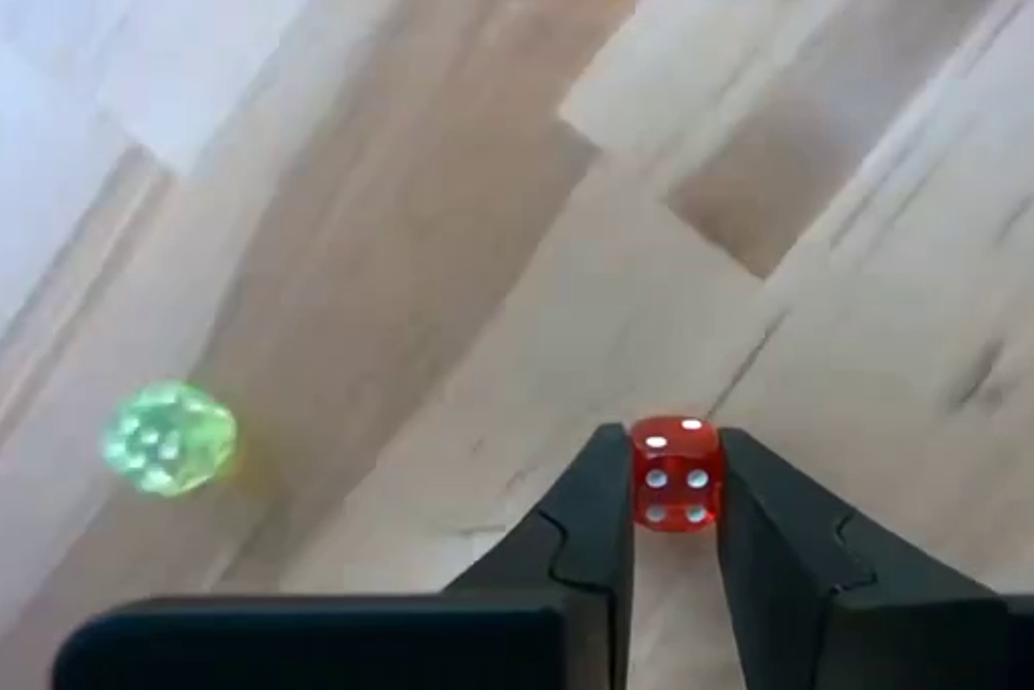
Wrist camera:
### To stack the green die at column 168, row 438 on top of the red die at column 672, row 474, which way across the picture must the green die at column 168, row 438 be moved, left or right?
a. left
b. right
b. right

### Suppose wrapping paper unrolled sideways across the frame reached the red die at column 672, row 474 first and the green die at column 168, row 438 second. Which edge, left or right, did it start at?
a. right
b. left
a. right

